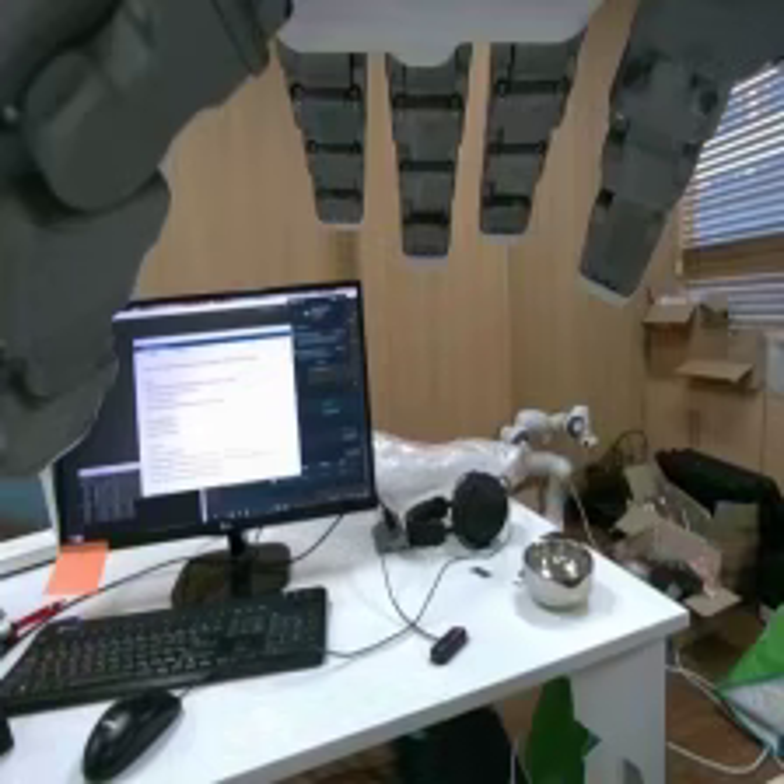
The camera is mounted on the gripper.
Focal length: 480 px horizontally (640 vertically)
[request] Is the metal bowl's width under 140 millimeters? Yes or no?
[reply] yes
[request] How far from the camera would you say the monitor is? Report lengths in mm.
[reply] Its depth is about 859 millimeters.
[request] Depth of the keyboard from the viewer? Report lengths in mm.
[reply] It's roughly 676 millimeters from the lens.
